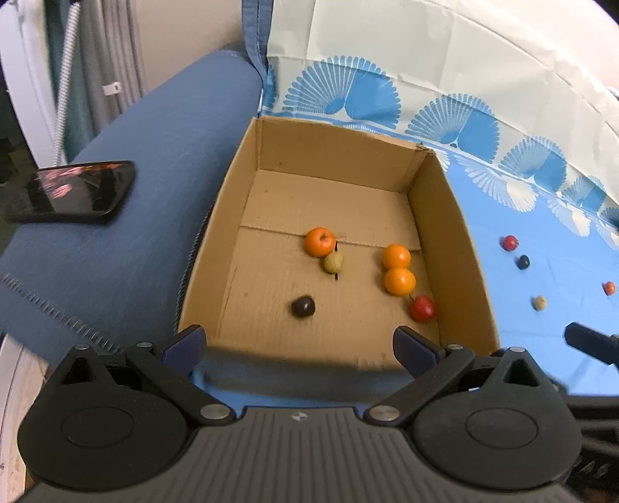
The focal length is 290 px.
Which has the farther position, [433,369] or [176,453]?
[433,369]

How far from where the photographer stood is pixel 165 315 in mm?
266

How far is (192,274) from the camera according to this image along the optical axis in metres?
0.22

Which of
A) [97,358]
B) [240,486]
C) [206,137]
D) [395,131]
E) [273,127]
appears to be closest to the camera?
[240,486]

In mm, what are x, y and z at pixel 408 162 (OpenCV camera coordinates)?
(173, -156, 427)

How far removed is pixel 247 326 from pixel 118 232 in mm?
169

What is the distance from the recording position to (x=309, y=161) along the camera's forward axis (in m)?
0.45

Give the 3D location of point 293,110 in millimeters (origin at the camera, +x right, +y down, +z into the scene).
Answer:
(-21, -344, 604)

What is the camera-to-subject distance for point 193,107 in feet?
1.21

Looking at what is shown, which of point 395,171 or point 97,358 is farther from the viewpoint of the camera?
point 395,171

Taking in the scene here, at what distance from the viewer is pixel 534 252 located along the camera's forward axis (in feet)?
1.57

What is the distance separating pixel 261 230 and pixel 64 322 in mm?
279

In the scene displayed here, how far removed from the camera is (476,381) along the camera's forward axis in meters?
0.08

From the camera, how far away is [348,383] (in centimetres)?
23.5

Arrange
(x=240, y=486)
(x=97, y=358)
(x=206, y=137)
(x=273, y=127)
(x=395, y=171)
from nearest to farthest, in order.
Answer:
1. (x=240, y=486)
2. (x=97, y=358)
3. (x=206, y=137)
4. (x=273, y=127)
5. (x=395, y=171)

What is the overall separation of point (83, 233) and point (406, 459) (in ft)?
0.91

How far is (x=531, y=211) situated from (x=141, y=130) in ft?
2.75

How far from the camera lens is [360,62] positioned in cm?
52.1

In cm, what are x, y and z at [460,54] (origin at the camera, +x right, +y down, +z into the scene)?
(36.6, -47.0, 46.2)

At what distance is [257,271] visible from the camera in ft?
1.17

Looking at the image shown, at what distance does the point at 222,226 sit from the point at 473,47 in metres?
0.68

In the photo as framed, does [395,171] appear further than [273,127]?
Yes

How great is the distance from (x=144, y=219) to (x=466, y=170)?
2.258 feet
